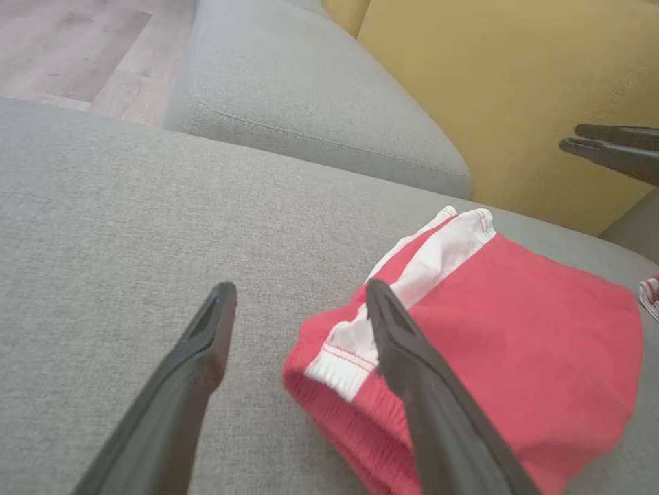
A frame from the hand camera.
Prompt: Please report the distance between the lens and pixel x=513, y=385.
Response: 7 inches

Prompt: Please tell me the depth of pixel x=255, y=172 as seen from the camera.
Response: 12 inches

Prompt: Identify the one closer to the camera: pixel x=239, y=38 or pixel x=292, y=391.
Response: pixel x=292, y=391

Prompt: Does pixel x=324, y=169 sit beyond the 6 inches mark from the camera?
Response: yes

Prompt: pixel x=145, y=302 vs pixel x=343, y=152, which is further away
Response: pixel x=343, y=152

